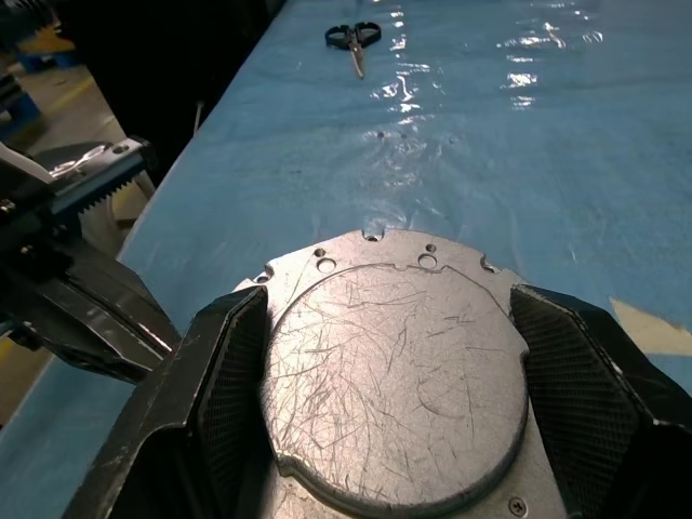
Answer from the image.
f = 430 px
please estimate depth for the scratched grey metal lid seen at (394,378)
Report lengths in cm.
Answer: about 7.9 cm
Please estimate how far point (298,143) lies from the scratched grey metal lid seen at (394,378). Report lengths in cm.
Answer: about 30.1 cm
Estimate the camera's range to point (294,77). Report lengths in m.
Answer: about 0.461 m
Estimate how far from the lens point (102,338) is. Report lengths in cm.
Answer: about 11.8 cm
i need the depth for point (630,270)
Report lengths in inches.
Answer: about 8.0 in
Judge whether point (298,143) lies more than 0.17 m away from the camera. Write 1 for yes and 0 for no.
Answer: 1
